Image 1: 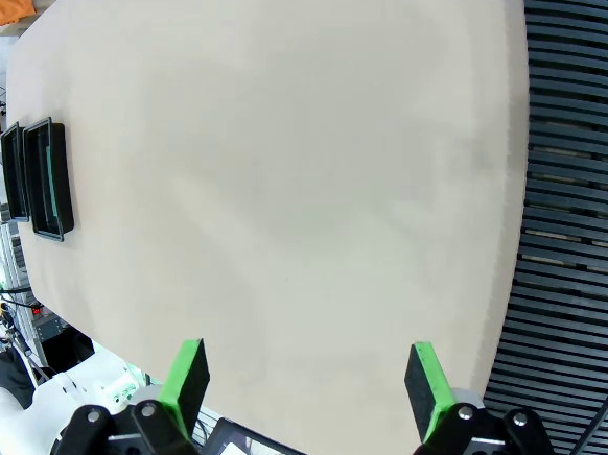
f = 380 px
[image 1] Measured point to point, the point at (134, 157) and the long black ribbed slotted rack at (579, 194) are 41.0 centimeters apart.
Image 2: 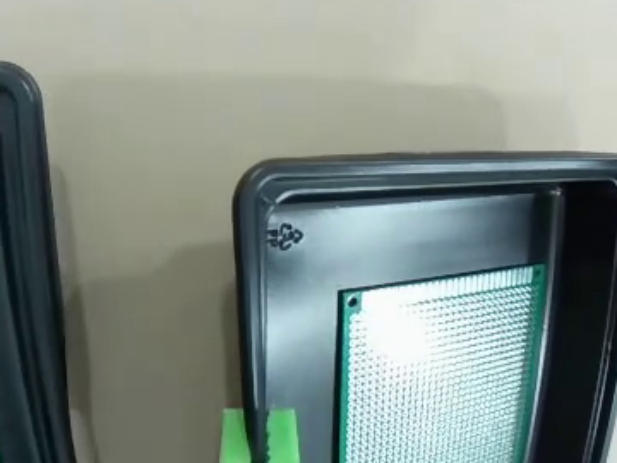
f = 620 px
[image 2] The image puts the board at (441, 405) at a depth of 19.3 centimeters.
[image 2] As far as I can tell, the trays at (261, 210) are 12.9 centimeters from the camera.
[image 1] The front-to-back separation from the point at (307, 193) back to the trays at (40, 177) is 24.3 centimeters.
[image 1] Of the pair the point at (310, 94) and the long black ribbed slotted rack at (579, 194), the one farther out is the point at (310, 94).
